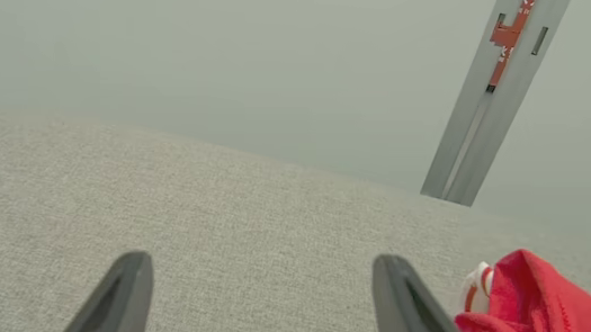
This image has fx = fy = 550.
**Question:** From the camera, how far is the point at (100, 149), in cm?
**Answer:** approximately 44.3 centimeters

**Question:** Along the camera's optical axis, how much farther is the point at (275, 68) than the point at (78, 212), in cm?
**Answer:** approximately 44.1 centimeters

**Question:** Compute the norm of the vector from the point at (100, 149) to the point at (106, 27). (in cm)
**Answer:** approximately 38.6 centimeters

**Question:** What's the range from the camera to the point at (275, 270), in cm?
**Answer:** approximately 32.9 centimeters

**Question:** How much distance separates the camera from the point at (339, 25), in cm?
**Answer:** approximately 75.7 centimeters

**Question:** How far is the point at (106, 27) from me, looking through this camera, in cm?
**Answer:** approximately 77.0 centimeters

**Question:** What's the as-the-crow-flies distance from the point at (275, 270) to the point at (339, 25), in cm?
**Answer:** approximately 49.7 centimeters

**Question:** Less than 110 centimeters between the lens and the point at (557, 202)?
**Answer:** yes

